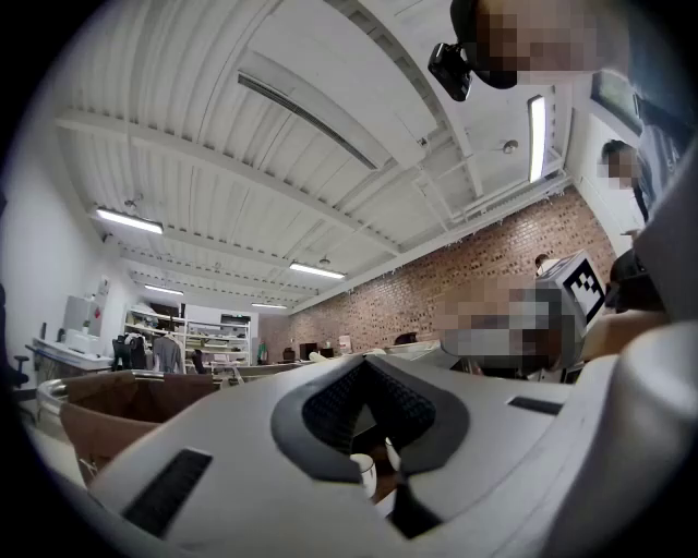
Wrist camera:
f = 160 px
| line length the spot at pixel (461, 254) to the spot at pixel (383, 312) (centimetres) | 188 |
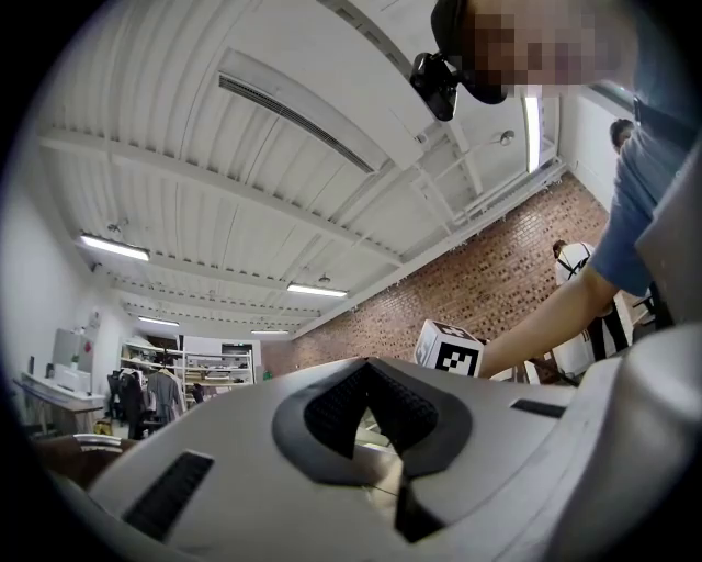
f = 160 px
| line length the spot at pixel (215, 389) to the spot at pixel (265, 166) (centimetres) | 474 |
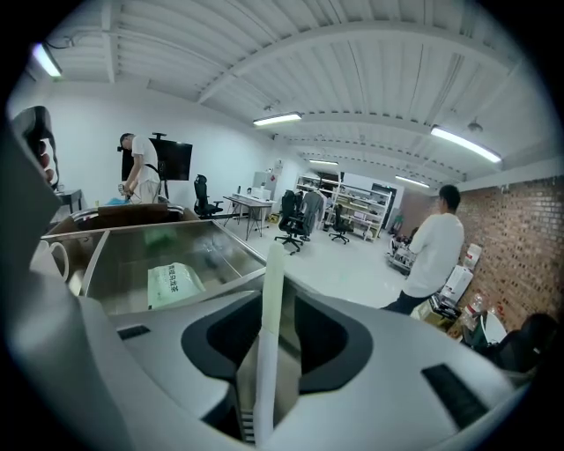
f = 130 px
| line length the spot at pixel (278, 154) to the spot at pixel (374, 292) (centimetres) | 441 |
